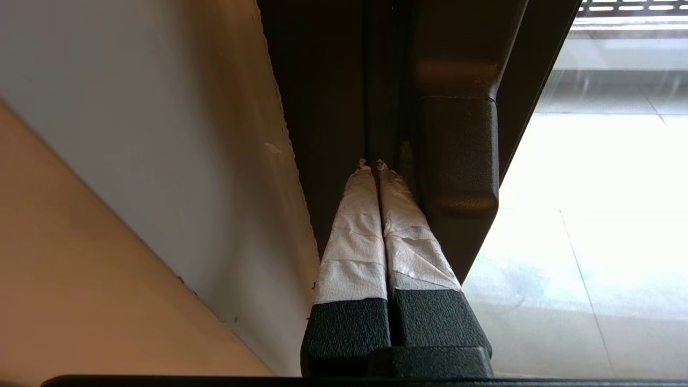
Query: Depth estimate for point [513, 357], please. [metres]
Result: 1.09 m.
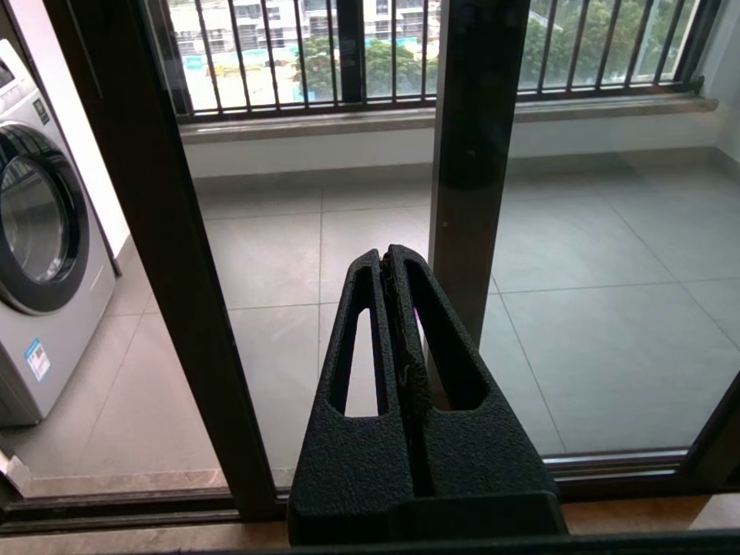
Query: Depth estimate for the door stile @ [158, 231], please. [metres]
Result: 0.61 m.
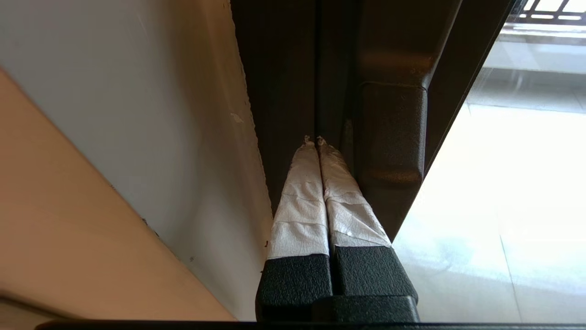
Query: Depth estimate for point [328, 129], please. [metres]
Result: 0.29 m.
